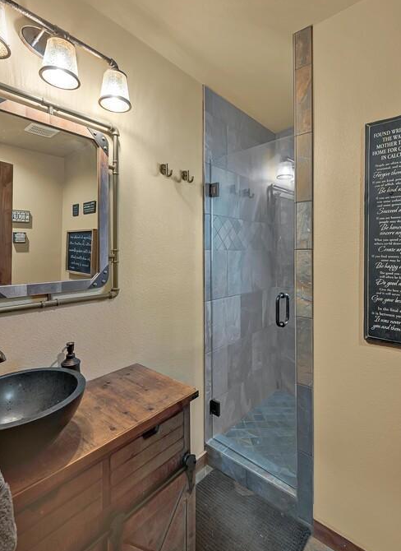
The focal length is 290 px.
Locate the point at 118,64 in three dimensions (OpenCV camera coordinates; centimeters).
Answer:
(-41, -106, 150)

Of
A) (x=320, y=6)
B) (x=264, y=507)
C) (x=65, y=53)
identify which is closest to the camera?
(x=65, y=53)

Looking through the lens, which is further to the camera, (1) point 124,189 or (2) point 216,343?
(2) point 216,343

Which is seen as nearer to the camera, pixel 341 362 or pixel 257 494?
pixel 341 362

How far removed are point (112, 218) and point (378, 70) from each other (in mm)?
1380

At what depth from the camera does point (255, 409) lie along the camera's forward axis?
8.13 ft

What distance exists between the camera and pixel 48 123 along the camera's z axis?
1217mm

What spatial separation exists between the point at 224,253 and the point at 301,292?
78cm

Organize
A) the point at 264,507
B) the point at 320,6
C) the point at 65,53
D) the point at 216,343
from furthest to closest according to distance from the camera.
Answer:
the point at 216,343 > the point at 264,507 > the point at 320,6 > the point at 65,53

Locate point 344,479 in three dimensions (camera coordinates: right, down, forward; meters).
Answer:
(0.71, 1.00, 1.42)

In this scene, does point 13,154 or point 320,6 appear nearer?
point 13,154

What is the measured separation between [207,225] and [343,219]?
35.5 inches

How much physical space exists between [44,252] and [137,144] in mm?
765

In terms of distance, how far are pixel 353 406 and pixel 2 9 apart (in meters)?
2.05

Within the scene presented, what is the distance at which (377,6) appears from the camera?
1.31 m

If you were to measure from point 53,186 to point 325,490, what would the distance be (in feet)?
6.43

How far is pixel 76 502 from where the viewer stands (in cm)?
82

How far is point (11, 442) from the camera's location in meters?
0.70

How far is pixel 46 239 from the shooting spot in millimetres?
1232

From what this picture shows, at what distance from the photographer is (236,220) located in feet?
7.55

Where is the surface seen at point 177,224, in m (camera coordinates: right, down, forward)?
(-0.15, -0.31, 1.83)

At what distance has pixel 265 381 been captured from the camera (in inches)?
102

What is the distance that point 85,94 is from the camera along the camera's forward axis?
1.35 meters
